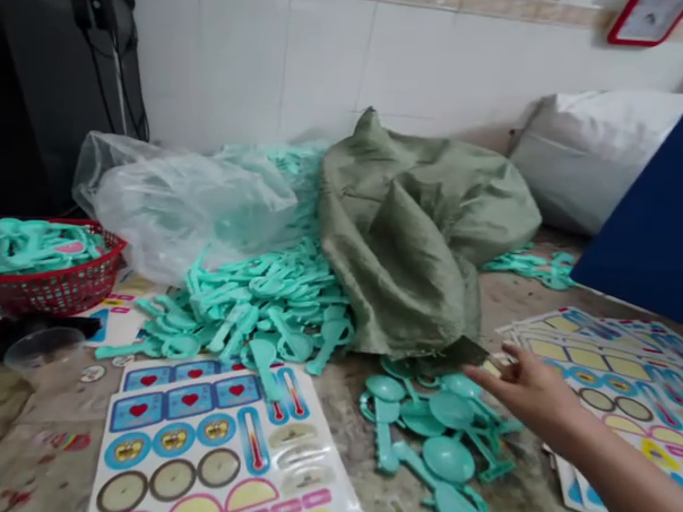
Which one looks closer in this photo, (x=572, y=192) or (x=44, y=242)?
(x=44, y=242)

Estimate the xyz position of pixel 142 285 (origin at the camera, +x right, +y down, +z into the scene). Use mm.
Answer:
(-312, 60, 546)

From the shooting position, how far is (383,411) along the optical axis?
43.4 centimetres

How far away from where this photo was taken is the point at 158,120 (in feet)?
3.35

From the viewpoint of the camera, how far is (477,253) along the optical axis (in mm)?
744

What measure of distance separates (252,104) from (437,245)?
92.8cm

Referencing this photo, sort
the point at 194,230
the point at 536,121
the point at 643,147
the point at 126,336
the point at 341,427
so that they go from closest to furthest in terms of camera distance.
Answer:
1. the point at 341,427
2. the point at 126,336
3. the point at 194,230
4. the point at 643,147
5. the point at 536,121

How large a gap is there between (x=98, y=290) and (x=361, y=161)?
0.68 meters

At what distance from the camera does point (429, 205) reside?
63.0 centimetres

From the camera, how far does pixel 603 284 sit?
30.01 inches

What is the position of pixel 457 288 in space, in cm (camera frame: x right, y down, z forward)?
(14.8, 5.2, 49.0)

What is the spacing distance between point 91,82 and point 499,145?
1097 millimetres

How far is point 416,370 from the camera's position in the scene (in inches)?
19.37

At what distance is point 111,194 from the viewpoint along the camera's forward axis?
0.45 metres

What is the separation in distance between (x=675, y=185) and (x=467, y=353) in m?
0.50

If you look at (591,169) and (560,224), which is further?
(560,224)

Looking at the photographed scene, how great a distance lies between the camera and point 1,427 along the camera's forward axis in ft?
1.16

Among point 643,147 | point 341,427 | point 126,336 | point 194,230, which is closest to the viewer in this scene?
point 341,427

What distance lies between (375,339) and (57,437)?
33.8 cm

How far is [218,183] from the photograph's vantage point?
1.798 ft

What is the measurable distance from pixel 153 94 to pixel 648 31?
155.4 centimetres

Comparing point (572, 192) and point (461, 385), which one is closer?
point (461, 385)

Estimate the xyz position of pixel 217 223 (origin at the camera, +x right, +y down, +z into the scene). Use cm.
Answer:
(-22.5, -8.0, 61.9)
